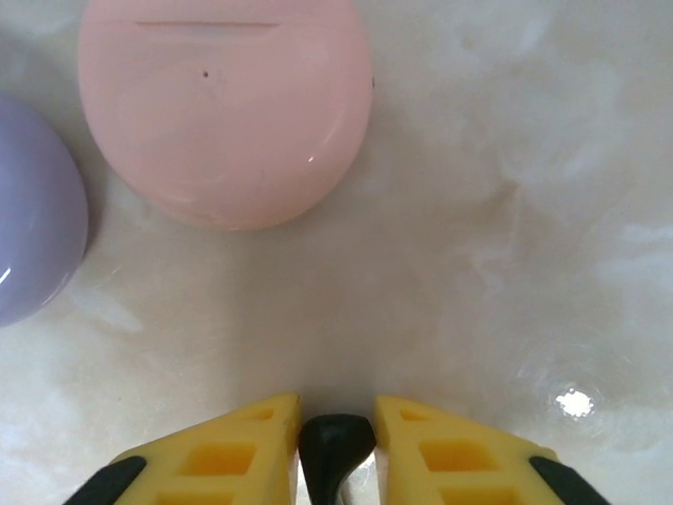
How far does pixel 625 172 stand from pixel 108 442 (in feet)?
0.424

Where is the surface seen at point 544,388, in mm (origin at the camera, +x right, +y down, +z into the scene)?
(45, 29, 89)

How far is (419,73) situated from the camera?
0.080 meters

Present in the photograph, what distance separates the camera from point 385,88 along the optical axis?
0.265 ft

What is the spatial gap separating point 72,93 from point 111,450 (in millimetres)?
83

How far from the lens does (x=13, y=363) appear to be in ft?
0.320

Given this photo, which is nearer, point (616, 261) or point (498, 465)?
point (498, 465)

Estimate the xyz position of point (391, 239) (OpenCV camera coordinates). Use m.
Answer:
(0.011, -0.004, 0.086)

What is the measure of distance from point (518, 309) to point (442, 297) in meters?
0.016

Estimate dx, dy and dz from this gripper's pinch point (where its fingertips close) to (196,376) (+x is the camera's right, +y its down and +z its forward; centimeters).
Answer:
(-3.3, -0.8, 0.1)

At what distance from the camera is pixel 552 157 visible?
0.081 meters

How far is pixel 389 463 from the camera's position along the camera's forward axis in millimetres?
68

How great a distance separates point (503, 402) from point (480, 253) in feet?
0.111

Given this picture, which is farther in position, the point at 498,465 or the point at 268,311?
the point at 268,311

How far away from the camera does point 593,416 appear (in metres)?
0.089

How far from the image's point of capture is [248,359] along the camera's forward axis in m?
0.093

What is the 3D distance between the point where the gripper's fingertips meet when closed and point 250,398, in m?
0.021

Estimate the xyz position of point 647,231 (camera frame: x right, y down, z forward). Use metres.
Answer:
(0.062, -0.005, 0.082)

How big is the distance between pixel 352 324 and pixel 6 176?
6.9 centimetres

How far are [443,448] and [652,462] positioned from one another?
2.21 inches

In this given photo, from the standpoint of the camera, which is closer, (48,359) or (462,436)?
(462,436)

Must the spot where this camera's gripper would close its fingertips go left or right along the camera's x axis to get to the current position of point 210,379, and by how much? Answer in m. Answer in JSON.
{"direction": "left", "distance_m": 0.029}

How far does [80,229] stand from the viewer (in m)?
0.081

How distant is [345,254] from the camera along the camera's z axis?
0.286 feet

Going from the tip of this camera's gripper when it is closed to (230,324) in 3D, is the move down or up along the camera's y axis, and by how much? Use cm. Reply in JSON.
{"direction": "up", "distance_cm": 2.0}
